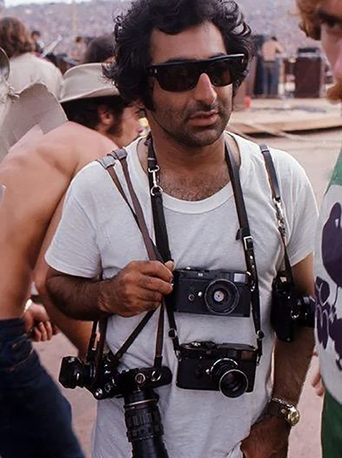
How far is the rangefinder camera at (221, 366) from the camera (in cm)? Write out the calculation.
Edges: (177, 369), (255, 369)
Actual size ≈ 18.3 cm
Apparent size = 255 - 177 = 78 px
Focal length ≈ 730 px
Depth = focal length * actual size / apparent size = 730 * 18.3 / 78 = 171.3 cm
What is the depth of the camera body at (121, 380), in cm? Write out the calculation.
Edges: (59, 373), (170, 383)
Actual size ≈ 26.9 cm
Apparent size = sqrt((170 - 59)^2 + (383 - 373)^2) = 111 px
Depth = focal length * actual size / apparent size = 730 * 26.9 / 111 = 176.9 cm
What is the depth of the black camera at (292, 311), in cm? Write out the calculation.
Edges: (284, 273), (282, 341)
Actual size ≈ 16.6 cm
Apparent size = sqrt((284 - 282)^2 + (341 - 273)^2) = 68 px
Depth = focal length * actual size / apparent size = 730 * 16.6 / 68 = 178.2 cm
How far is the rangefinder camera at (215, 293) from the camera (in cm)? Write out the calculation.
Edges: (172, 291), (250, 295)
Actual size ≈ 18.0 cm
Apparent size = sqrt((250 - 172)^2 + (295 - 291)^2) = 78 px
Depth = focal length * actual size / apparent size = 730 * 18.0 / 78 = 168.5 cm
